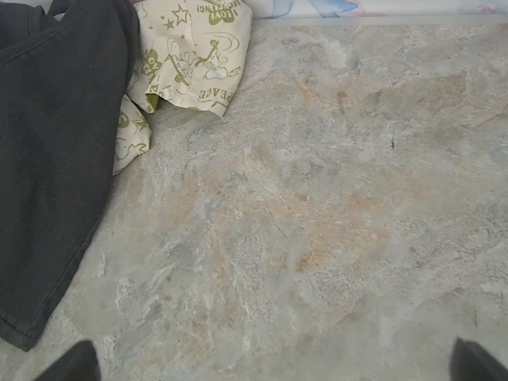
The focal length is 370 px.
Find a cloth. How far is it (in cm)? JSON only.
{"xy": [199, 23], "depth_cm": 47.2}
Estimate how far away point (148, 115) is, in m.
0.472
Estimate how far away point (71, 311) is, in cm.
37.5
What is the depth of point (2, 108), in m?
0.366
